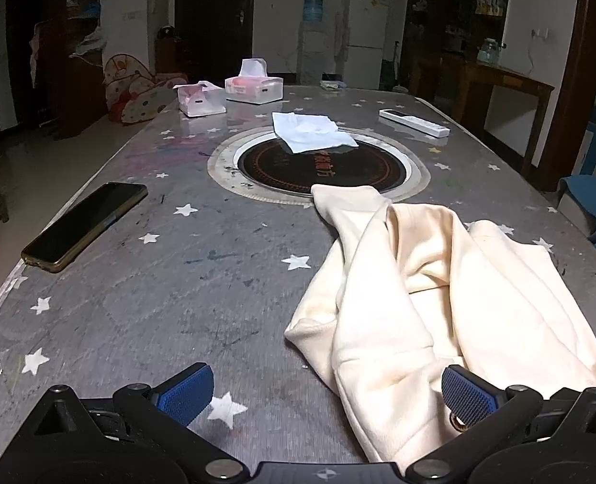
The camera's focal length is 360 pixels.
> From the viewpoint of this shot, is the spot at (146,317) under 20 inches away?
yes
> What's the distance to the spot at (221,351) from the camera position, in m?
0.220 meters, roughly.
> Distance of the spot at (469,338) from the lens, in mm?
Estimated at 200 millimeters.
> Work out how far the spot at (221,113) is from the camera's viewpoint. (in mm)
It's roughly 702 millimeters from the lens.
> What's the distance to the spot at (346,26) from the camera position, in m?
Depth: 3.778 meters.
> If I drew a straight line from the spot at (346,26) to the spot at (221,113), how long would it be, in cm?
I'd say 397.1 centimeters.
